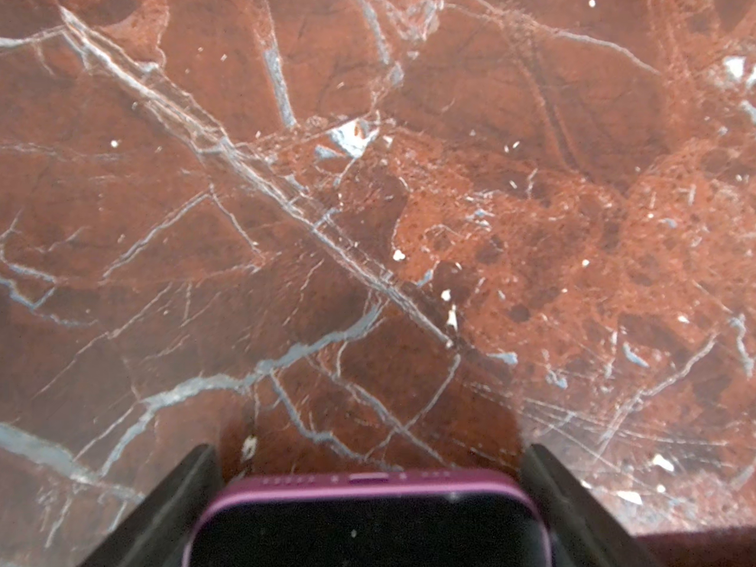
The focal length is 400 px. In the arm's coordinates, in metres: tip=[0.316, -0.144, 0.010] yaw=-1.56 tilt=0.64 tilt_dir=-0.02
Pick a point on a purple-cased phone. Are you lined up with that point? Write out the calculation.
Purple-cased phone: pixel (367, 547)
Going straight down, the gripper lands at: (370, 467)
Gap right in the image ≈ -0.001 m
Gap up in the image ≈ -0.007 m
Image right, in the arm's axes = (cos(yaw), sin(yaw)) = (cos(-1.56), sin(-1.56)) = (0.011, -1.000)
Image up, in the arm's axes = (-sin(yaw), cos(yaw)) = (1.000, 0.011)
Move = gap right × image right + gap up × image up = -0.001 × (0.011, -1.000) + (-0.007) × (1.000, 0.011) = (-0.007, 0.001) m
Goal = tip + move = (0.316, -0.144) + (-0.007, 0.001) = (0.309, -0.143) m
Length of the move = √((-0.007)² + 0.001²) = 0.007 m
Lined up (within 0.02 m)? 0.007 < 0.02, so yes
